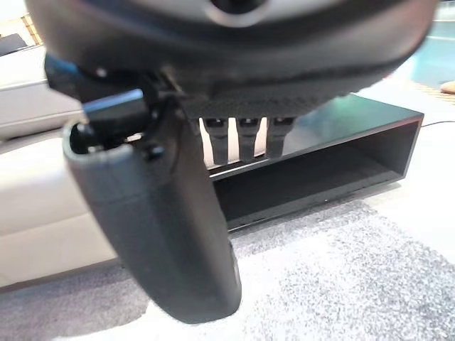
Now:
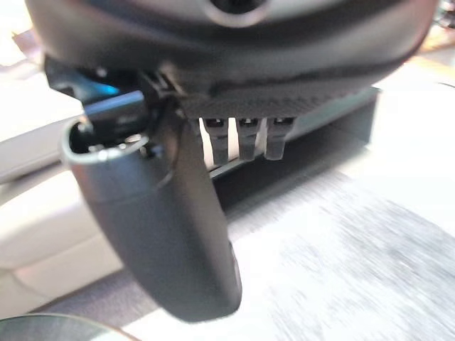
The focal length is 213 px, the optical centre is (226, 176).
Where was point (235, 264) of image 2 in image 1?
on the gripper
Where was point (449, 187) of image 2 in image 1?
out of view
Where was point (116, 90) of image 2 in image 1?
moved
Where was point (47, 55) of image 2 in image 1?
on the gripper
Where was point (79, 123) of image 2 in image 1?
on the gripper
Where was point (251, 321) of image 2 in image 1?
out of view
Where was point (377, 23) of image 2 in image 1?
on the gripper
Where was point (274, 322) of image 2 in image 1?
out of view
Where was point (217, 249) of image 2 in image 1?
on the gripper
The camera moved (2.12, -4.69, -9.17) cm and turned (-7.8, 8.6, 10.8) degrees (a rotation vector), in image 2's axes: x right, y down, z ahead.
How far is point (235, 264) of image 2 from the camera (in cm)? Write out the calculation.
Match in image 1: it moves with the camera, so can't triangulate
Estimated depth ≈ 9.3 cm
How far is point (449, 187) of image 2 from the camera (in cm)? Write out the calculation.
Match in image 1: out of view, so can't triangulate
Estimated depth ≈ 53.5 cm
